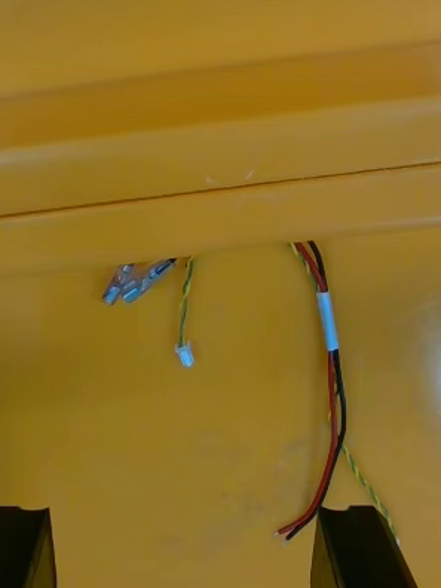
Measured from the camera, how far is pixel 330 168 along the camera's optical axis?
12.8 cm

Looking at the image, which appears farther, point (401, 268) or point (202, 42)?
point (401, 268)

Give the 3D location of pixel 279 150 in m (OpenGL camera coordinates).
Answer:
(0.013, 0.031, -0.126)

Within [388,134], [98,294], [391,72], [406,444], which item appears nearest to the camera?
[388,134]

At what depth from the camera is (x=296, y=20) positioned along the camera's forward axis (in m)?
0.173

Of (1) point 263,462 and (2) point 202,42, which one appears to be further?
(1) point 263,462

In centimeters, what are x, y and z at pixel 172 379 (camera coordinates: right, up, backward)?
(-1.9, -3.3, -23.0)

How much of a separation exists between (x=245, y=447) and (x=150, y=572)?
0.082 meters

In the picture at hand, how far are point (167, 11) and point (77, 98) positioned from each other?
0.038m

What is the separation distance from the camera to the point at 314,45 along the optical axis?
0.580 ft

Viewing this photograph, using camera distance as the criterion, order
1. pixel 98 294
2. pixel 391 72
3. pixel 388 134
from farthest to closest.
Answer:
pixel 98 294
pixel 391 72
pixel 388 134

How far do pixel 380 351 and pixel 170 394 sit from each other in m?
0.082

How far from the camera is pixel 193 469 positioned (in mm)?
251

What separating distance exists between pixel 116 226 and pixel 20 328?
103mm

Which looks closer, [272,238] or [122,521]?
[272,238]

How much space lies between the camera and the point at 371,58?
0.170 metres

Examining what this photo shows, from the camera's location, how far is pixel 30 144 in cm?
12.6

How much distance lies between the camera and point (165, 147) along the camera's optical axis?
125 mm

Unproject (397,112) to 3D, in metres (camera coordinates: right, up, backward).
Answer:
(0.038, 0.039, -0.124)

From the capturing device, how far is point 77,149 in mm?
124

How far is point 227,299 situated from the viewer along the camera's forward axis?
0.708 ft

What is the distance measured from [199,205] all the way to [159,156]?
1.4cm

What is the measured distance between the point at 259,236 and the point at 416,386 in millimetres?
132
